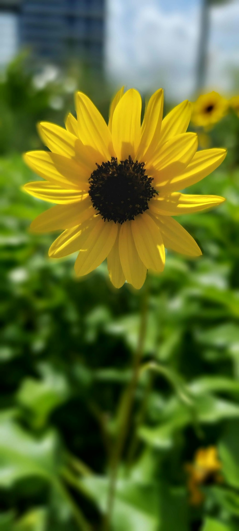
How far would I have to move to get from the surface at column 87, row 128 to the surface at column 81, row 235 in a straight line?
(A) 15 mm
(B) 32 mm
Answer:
B
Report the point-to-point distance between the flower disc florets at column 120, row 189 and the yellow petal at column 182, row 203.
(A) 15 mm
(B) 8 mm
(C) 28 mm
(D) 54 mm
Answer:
C
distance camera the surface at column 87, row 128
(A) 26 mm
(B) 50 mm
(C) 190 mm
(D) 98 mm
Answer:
C
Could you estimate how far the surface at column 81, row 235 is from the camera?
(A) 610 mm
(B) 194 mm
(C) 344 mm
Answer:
B
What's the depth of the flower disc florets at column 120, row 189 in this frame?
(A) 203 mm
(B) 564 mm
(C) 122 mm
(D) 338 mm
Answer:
A
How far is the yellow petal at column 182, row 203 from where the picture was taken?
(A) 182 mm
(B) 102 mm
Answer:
A
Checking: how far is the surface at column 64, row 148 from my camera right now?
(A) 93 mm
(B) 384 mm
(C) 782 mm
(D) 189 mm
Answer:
D
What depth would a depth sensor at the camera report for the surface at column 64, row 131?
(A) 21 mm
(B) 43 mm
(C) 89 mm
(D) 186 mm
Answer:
D
